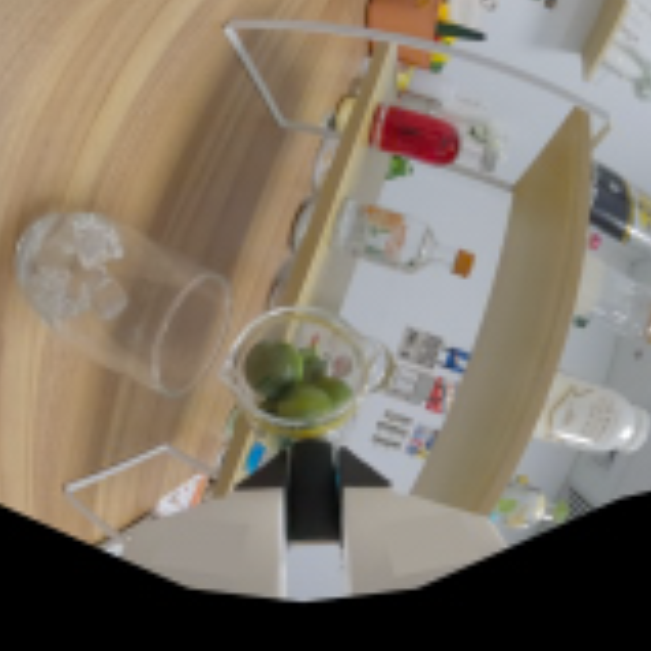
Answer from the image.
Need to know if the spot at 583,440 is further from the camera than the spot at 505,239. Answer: no
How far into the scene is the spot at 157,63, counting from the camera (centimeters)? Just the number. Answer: 19.1
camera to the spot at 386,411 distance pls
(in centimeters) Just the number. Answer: 200.9
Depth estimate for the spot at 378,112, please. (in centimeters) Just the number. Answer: 22.8
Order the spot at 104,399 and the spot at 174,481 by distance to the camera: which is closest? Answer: spot at 104,399
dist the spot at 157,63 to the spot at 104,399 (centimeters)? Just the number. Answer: 30.1
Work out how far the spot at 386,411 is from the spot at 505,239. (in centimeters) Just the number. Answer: 175.4
